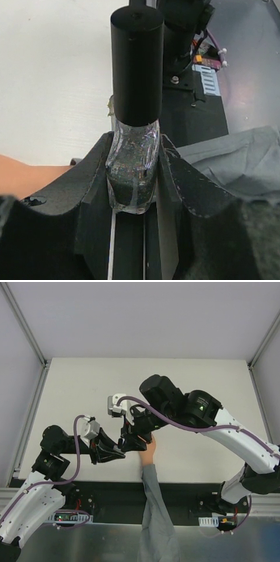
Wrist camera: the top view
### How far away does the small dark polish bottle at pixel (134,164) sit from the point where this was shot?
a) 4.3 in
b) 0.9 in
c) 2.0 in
a

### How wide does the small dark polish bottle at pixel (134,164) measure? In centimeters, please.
1.6 cm

